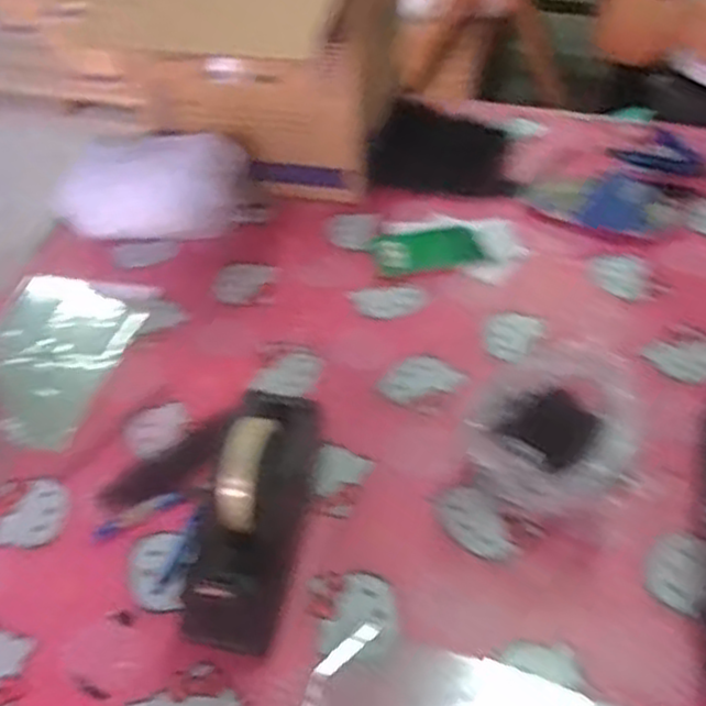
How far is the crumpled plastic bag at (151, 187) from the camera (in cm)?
102.6
